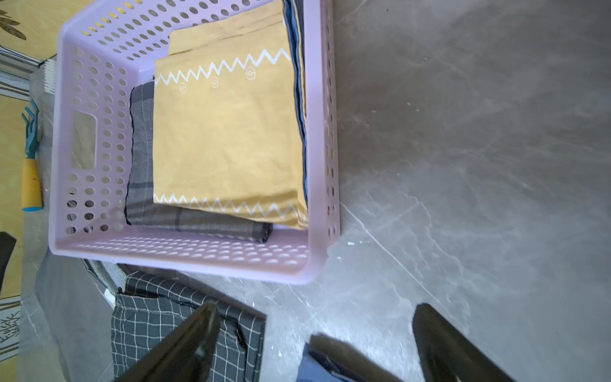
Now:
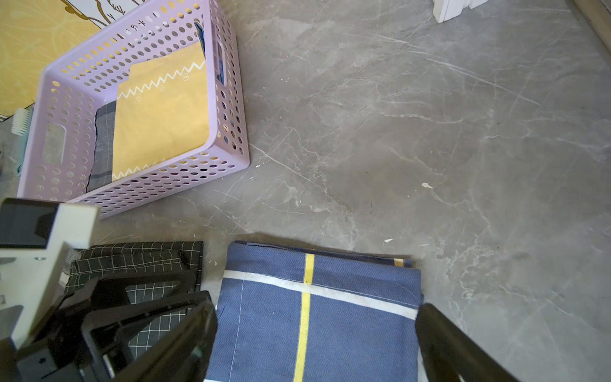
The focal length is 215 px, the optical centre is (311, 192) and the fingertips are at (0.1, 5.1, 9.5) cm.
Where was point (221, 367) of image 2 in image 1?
out of view
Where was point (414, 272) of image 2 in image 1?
out of view
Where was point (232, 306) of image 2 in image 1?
out of view
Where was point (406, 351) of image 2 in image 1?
out of view
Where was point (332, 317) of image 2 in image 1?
out of view
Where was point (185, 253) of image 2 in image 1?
[242, 330]
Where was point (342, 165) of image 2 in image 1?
[508, 300]
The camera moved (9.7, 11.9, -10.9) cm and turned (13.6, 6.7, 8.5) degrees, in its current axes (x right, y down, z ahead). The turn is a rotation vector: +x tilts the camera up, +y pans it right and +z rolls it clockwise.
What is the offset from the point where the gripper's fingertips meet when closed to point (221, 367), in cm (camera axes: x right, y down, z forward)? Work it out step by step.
Match in image 1: out of view, so can't triangulate
Depth by eye ≈ 24.0 cm
Right of the camera ≈ -10.1 cm
Down from the camera ≈ 18.3 cm
Offset = (right, down, depth) − fingertips = (-10.1, 18.3, 24.0) − (0.1, 5.1, 9.5) = (-10.2, 13.2, 14.5) cm
Between the fingers? no
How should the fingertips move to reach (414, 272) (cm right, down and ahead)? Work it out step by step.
Match in image 1: out of view, so can't triangulate
Depth by eye ≈ 20.6 cm
Right of the camera ≈ 9.8 cm
Down from the camera ≈ 7.1 cm
Offset = (right, down, depth) − fingertips = (9.8, 7.1, 20.6) − (0.1, 5.1, 9.5) = (9.7, 2.0, 11.1) cm
Between the fingers? no
